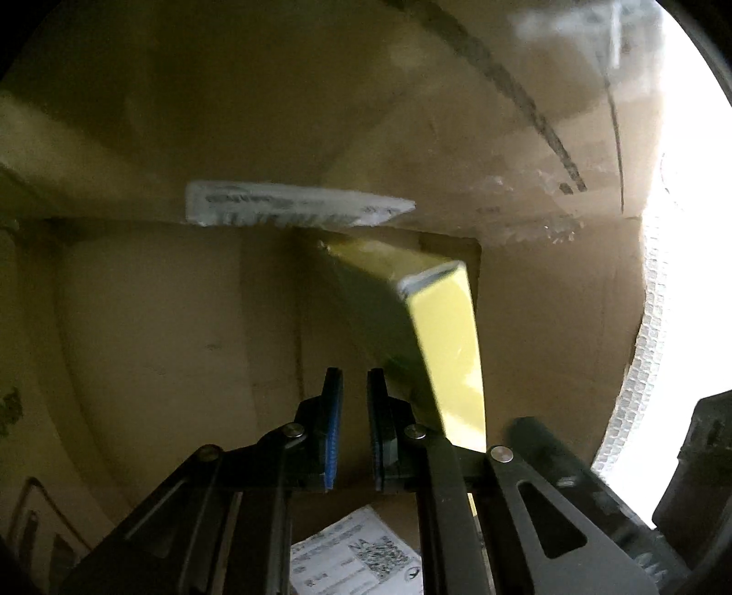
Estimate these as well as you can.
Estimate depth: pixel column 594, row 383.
I'd say 18.0cm.
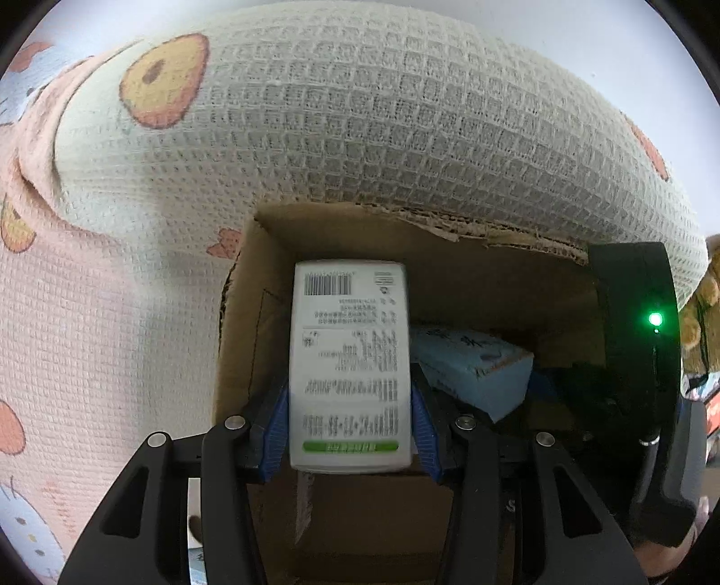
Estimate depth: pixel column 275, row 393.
I'd say 8.9cm.
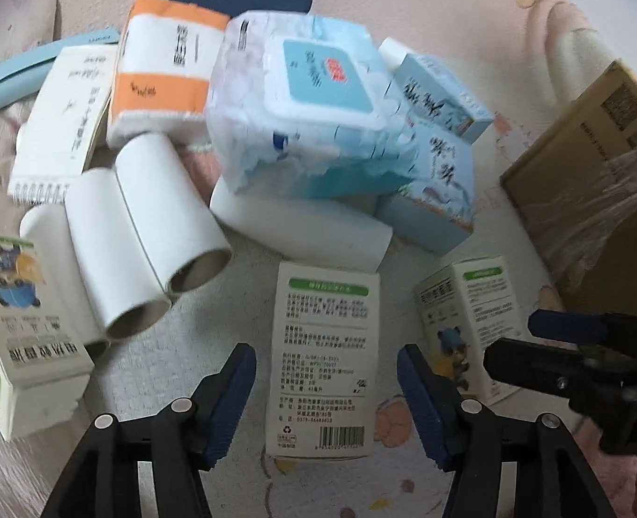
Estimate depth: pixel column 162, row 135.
I'd say 15.0cm.
